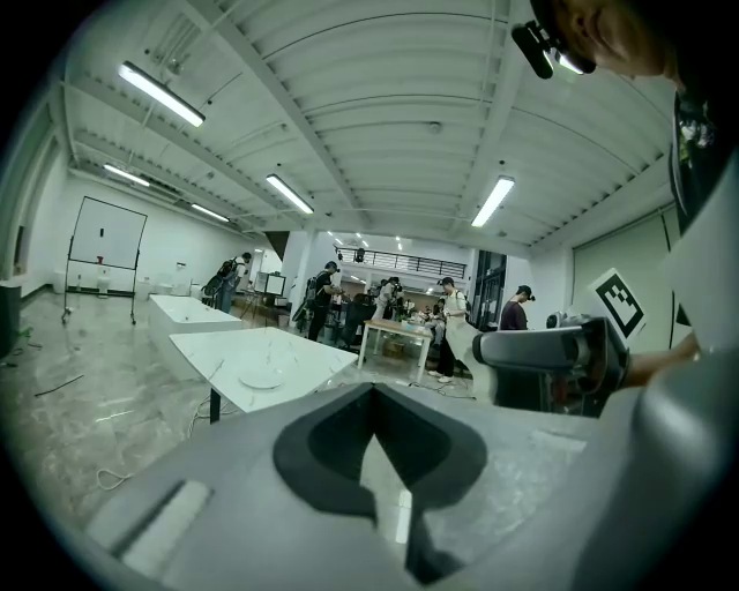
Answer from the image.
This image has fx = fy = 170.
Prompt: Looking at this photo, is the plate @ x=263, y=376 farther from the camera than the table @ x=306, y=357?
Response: No.

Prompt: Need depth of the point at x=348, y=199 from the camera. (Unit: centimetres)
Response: 280

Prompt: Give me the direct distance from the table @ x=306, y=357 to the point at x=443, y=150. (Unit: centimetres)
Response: 245

